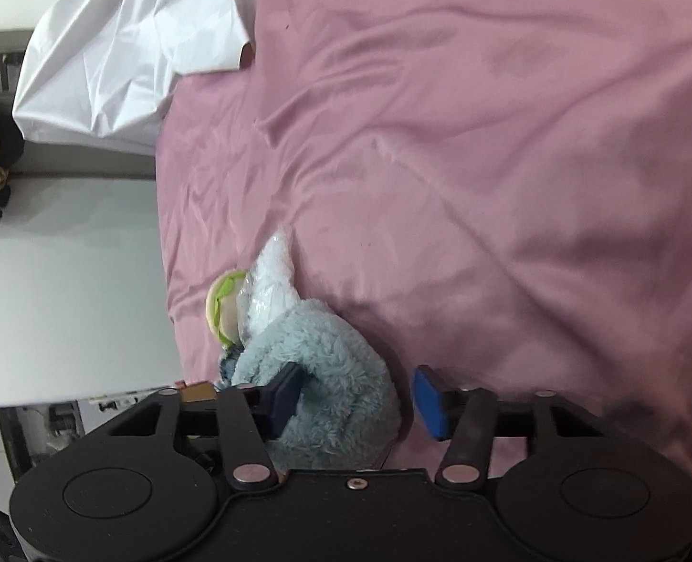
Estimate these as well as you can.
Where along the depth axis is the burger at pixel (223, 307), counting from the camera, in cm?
24 cm.
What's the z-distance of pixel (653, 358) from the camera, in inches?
3 in.
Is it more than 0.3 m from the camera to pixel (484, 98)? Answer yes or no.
No.
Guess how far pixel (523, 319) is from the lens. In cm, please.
12 cm.
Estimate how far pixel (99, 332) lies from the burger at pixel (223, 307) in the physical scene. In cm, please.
126 cm.
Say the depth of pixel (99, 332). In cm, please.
114 cm.
